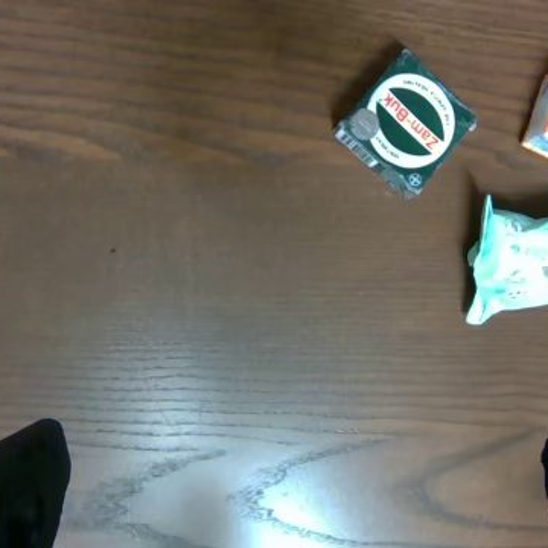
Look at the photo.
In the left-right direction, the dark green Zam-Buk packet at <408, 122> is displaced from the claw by 0.064 meters to the right.
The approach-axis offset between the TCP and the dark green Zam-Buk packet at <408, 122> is 0.237 meters.
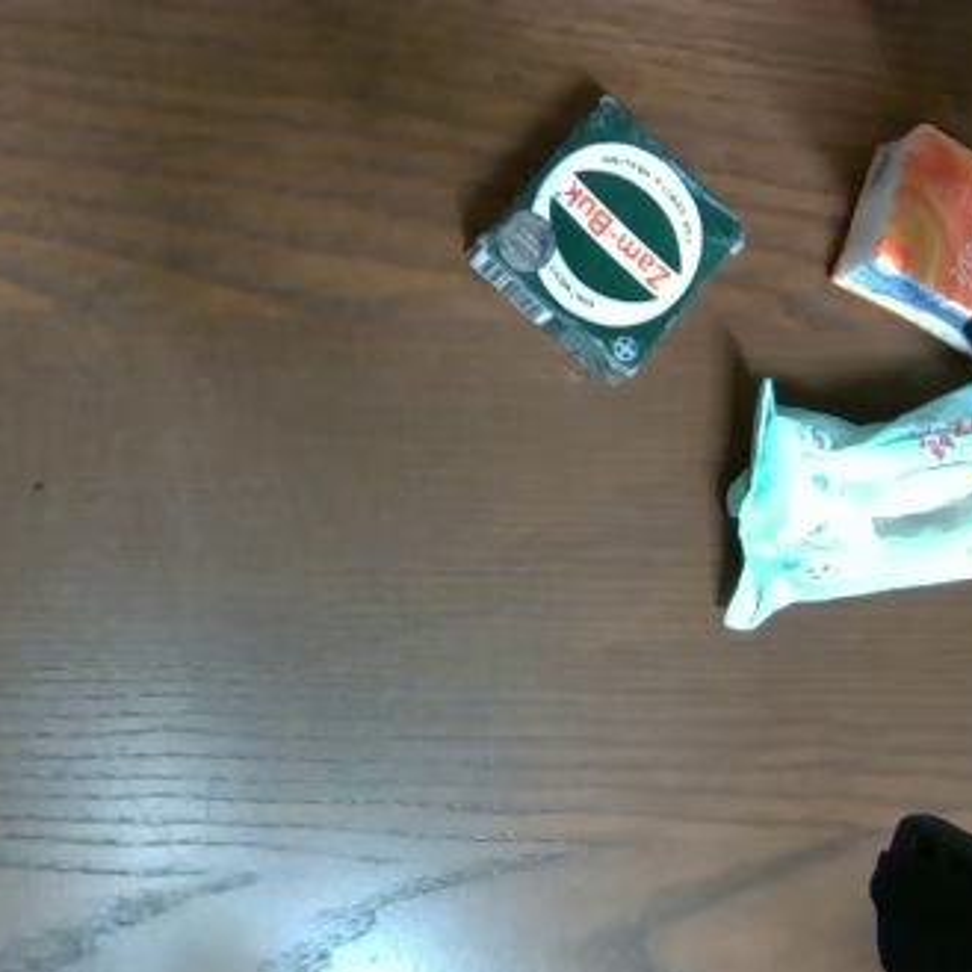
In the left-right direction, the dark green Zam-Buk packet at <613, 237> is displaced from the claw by 0.064 meters to the right.
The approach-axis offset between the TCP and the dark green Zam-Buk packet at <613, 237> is 0.237 meters.
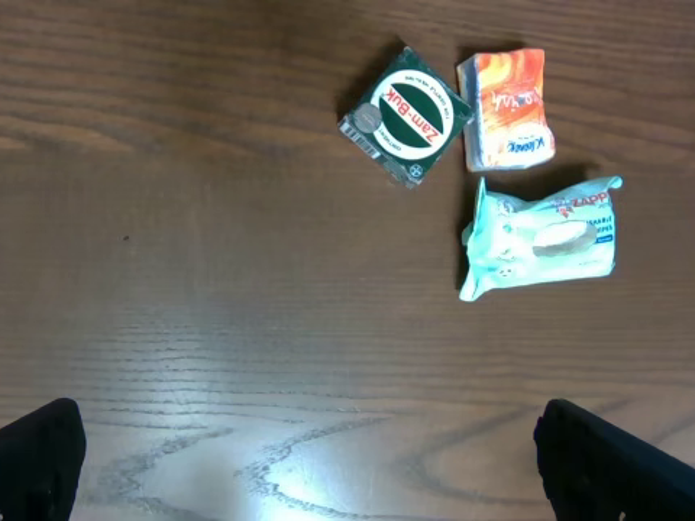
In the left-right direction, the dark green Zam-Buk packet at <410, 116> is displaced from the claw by 0.066 meters to the right.
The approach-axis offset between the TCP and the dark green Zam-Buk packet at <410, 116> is 0.237 meters.
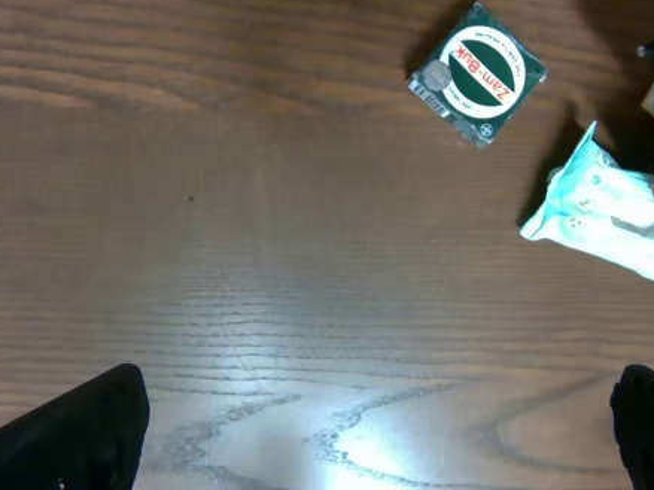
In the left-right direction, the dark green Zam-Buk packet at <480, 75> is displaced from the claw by 0.064 meters to the right.
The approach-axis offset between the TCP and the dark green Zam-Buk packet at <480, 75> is 0.236 meters.
